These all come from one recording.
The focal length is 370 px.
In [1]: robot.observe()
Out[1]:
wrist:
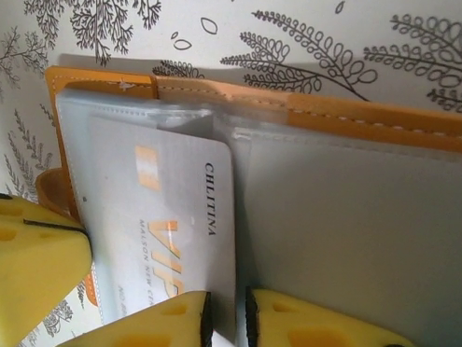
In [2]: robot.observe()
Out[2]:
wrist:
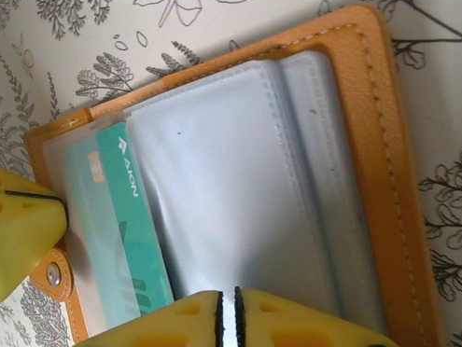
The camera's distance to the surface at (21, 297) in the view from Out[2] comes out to 227 millimetres.
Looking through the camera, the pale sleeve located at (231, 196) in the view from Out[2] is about 90 millimetres away.
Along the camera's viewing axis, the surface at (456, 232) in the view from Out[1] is 57 millimetres out.
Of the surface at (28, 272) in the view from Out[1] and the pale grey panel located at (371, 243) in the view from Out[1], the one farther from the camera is the surface at (28, 272) in the view from Out[1].
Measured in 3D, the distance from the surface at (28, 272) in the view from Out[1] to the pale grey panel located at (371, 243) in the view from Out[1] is 100 millimetres.
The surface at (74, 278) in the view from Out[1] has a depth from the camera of 127 millimetres.
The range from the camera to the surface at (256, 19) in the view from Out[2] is 86 millimetres.
